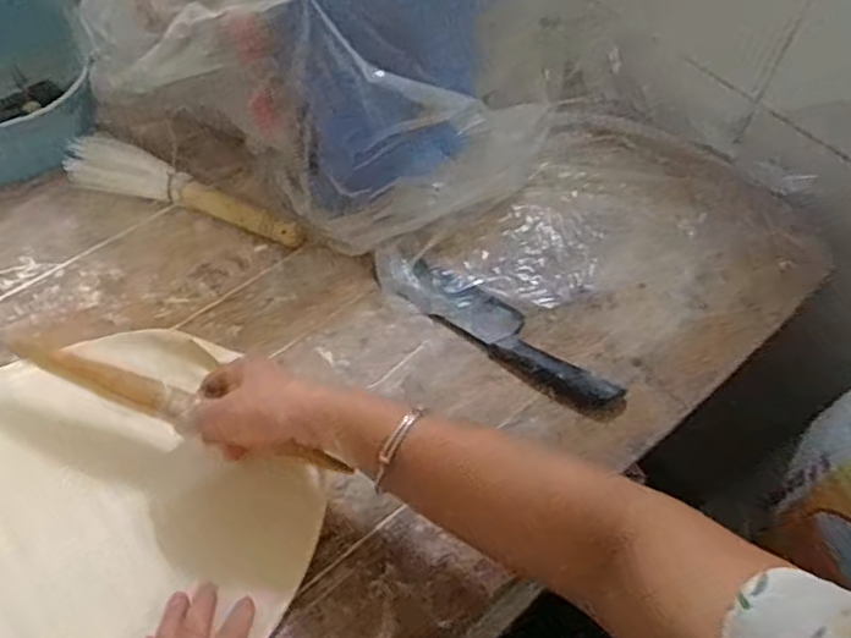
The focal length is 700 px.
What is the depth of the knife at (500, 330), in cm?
63.7
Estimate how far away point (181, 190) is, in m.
0.677
